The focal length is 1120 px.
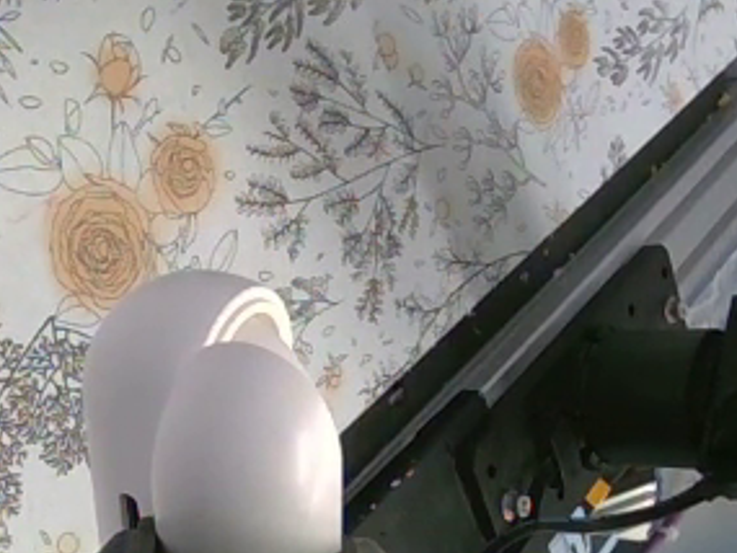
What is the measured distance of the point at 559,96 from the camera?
1.788ft

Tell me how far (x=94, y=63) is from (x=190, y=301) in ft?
0.71

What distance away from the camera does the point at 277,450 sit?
4.89 inches

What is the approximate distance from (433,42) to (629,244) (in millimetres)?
170

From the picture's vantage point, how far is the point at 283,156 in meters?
0.40

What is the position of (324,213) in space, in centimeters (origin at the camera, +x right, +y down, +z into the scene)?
(-1.7, -2.2, 41.4)

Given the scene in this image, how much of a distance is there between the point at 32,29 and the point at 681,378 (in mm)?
302

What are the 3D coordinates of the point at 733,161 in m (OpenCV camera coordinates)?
(0.211, -0.065, 0.687)

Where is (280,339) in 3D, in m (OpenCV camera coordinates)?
(-0.012, 0.009, 0.148)

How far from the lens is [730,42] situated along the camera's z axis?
2.274 feet

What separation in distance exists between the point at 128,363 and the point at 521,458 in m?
0.36

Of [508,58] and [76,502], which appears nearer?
[76,502]

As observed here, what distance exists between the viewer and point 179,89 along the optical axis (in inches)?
14.39

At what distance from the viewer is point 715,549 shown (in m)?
0.65

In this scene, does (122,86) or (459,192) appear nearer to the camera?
(122,86)

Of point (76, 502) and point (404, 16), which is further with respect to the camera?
point (404, 16)

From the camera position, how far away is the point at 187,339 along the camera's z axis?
0.453 ft

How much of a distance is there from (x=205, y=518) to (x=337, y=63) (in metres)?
0.32

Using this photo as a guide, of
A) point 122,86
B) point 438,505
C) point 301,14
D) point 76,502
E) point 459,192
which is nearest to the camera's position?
point 76,502

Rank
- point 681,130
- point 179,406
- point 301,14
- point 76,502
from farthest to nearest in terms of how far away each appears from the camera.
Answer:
point 681,130 > point 301,14 > point 76,502 > point 179,406

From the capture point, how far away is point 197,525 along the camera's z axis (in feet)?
0.41

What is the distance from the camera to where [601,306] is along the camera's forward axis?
1.791 feet
